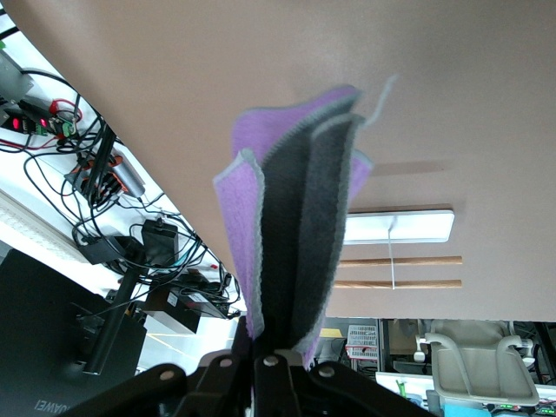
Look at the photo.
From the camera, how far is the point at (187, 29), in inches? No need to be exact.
17 inches
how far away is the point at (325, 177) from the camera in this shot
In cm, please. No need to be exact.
16 centimetres
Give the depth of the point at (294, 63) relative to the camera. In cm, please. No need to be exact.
44 centimetres
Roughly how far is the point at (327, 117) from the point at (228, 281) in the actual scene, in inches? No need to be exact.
36 inches
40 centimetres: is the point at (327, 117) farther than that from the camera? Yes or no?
no
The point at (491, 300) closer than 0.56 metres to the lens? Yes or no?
no
